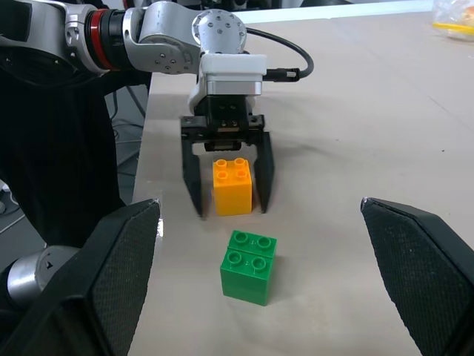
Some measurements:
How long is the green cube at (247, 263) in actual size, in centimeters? 4.4 cm, roughly.
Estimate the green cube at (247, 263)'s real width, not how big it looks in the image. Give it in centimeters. Roughly 3.0 cm.
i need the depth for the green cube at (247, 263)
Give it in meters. The green cube at (247, 263) sits about 0.182 m away.
